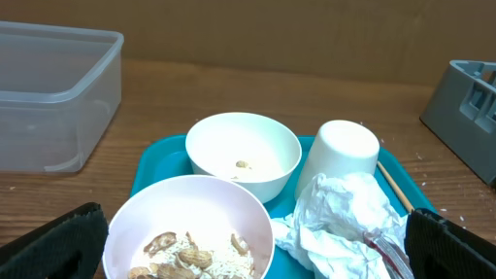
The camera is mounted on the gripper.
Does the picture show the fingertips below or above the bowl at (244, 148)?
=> below
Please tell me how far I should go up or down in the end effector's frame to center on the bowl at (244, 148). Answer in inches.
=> down by 5.2 inches
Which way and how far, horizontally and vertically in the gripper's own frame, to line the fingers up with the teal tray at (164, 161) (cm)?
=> left by 10.4 centimeters; down by 13.8 centimeters
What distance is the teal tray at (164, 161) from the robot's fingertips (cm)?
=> about 28.1 centimeters
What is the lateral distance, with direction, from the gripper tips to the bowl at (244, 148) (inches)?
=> left by 0.6 inches
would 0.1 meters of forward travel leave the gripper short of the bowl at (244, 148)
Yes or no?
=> yes
